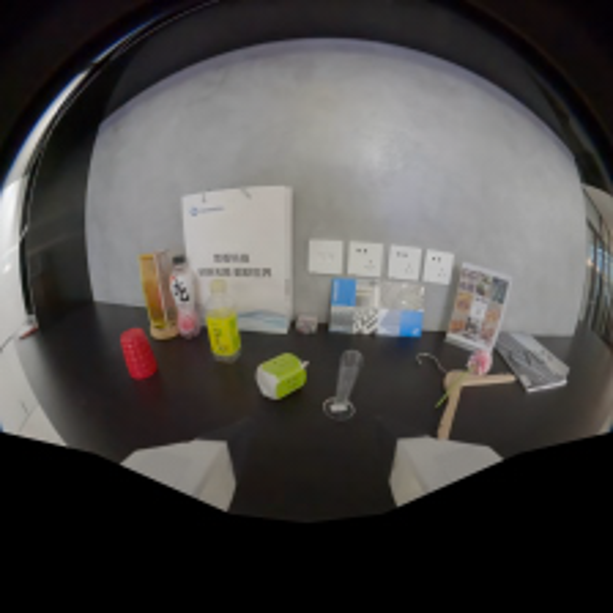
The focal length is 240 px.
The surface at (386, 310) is 62 millimetres above the work surface.
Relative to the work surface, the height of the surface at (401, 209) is 320 millimetres.
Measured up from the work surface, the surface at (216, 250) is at 213 millimetres.
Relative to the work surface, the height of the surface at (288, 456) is 0 millimetres.
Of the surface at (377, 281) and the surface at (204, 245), the surface at (377, 281) is lower.
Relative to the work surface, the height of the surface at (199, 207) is 319 millimetres.
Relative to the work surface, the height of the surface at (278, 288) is 121 millimetres.
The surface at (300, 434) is 0 millimetres above the work surface.
